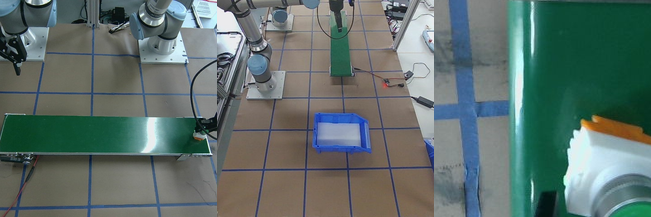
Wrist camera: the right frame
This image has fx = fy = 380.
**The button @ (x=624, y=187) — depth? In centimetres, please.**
Looks like 14 cm.

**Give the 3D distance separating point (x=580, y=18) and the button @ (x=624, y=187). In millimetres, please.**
I'd say 70 mm.

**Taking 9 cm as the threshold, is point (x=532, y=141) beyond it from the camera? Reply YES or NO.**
YES

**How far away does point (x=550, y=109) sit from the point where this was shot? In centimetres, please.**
Looks like 17 cm.

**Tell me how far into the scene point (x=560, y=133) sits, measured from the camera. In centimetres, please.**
Depth: 18 cm.

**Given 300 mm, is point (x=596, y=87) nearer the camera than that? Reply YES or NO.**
YES

